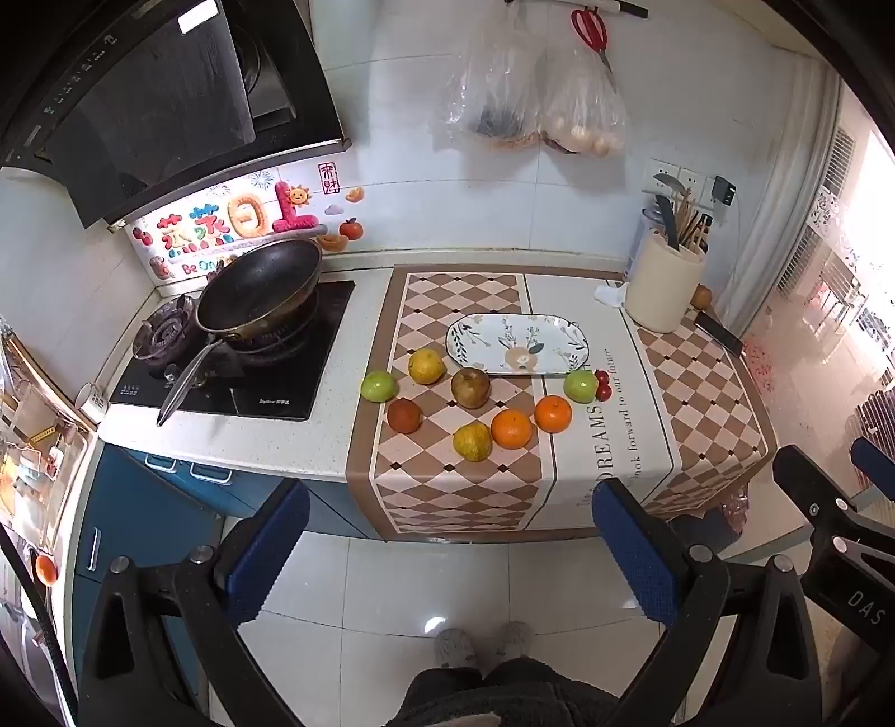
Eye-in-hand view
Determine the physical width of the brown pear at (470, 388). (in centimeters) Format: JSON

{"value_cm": 6.5}

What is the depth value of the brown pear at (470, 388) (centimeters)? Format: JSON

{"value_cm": 54.7}

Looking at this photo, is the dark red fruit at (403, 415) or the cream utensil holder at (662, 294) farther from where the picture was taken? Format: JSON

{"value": "cream utensil holder"}

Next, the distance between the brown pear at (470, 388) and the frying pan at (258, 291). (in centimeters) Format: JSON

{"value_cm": 55.8}

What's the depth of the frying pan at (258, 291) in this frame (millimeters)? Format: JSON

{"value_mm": 702}

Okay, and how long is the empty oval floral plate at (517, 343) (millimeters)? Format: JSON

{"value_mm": 280}

